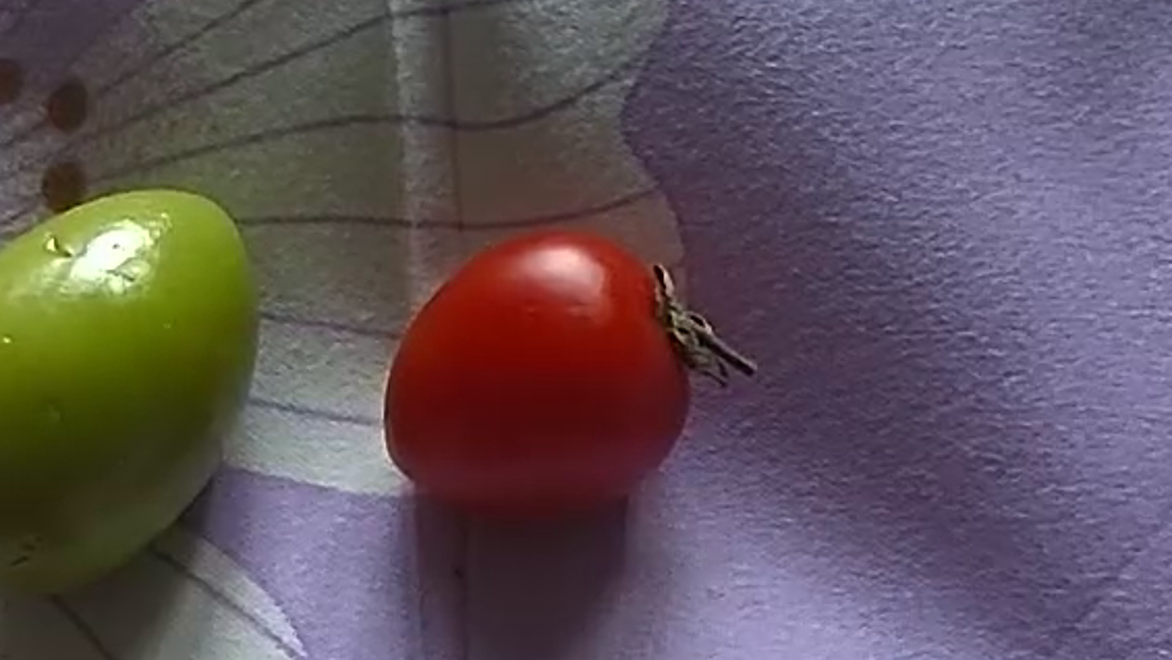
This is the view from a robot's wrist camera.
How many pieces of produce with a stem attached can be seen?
Just one
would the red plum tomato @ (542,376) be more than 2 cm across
Yep
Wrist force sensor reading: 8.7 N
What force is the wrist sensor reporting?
8.7 N
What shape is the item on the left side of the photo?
Oval
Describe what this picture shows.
A red tomato with its stem attached lies on a purple cloth with a pale floral pattern, next to a smooth green fruit that is partly cut off by the left edge.
